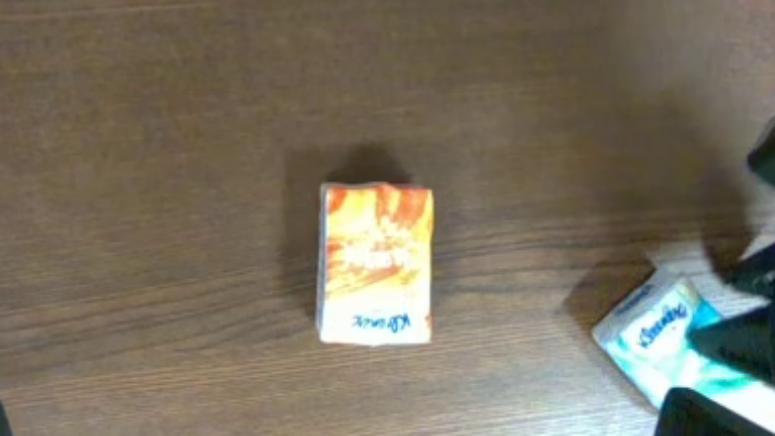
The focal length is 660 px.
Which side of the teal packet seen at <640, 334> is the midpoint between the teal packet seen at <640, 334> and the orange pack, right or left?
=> left
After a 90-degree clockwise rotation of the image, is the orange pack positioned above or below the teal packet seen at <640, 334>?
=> above
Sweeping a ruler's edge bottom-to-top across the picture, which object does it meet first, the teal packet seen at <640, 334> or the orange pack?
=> the teal packet
